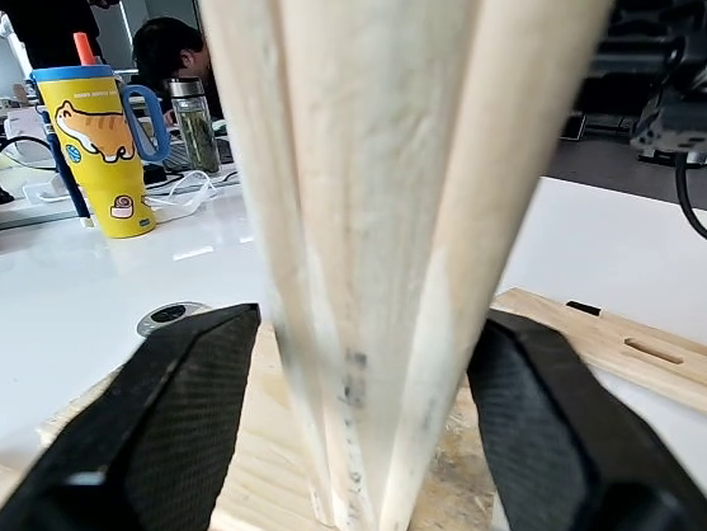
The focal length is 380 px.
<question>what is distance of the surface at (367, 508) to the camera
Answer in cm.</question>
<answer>11.3 centimeters</answer>
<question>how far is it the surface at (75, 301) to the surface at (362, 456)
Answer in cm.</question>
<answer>40.0 centimeters</answer>
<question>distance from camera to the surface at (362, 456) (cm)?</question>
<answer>9.5 centimeters</answer>
